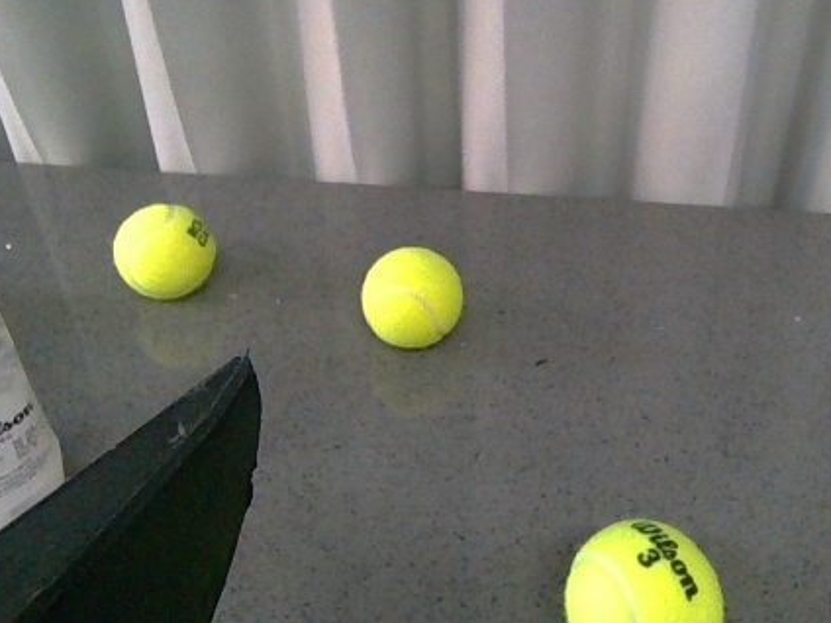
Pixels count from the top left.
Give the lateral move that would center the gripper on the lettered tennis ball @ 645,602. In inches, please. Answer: right: 1.8
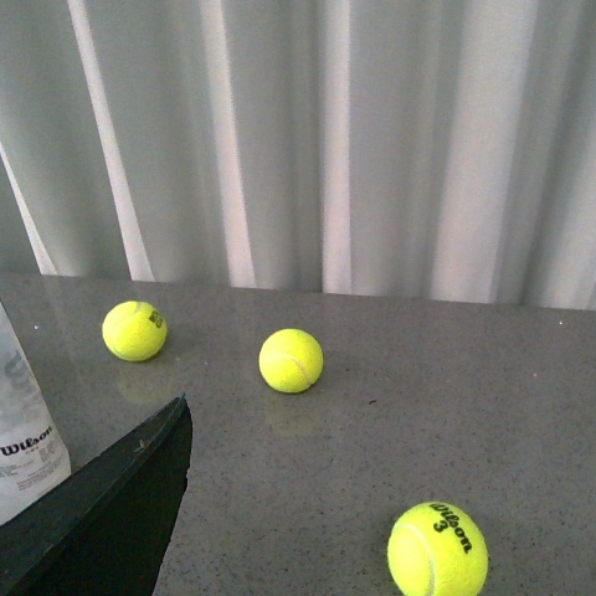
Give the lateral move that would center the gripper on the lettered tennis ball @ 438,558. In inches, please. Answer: right: 1.8
